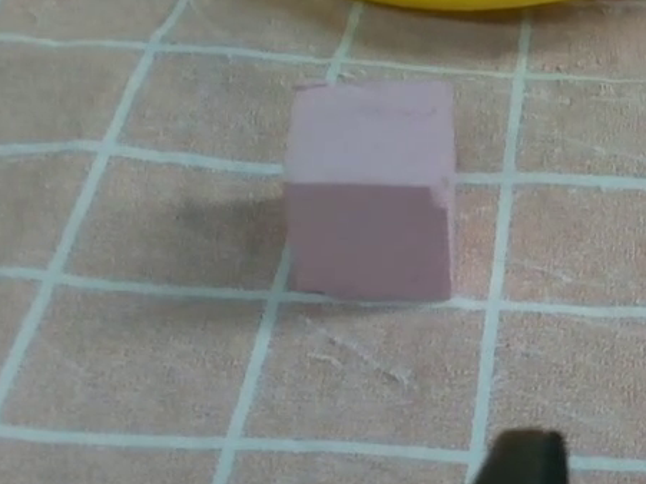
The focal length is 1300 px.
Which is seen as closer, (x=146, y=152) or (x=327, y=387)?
(x=327, y=387)

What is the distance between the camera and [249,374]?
27.6 cm

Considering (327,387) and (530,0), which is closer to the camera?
(327,387)

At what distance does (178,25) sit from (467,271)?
0.121 meters

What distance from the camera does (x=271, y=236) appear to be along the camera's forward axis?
0.997 ft

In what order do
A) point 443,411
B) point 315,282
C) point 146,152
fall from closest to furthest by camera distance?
1. point 443,411
2. point 315,282
3. point 146,152

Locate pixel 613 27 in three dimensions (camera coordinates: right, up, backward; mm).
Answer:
(79, 59, -348)

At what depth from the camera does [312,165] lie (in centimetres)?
26.8

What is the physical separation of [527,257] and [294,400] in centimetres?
6.2

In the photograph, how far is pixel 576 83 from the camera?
0.333 metres

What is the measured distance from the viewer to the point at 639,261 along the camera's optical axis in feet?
0.942

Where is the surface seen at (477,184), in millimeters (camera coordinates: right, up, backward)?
(36, 14, -310)

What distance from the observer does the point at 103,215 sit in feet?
1.028

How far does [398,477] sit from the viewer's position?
0.834ft

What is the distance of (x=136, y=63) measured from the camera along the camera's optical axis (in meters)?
0.354

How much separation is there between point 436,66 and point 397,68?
0.033ft

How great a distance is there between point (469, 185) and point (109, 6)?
12.3 cm

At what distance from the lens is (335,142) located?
0.892ft

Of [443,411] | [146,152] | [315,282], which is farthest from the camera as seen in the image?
[146,152]

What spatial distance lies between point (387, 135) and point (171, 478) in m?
0.080

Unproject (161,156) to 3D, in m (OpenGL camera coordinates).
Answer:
(-0.038, 0.021, -0.327)

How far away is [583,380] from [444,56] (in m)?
0.115
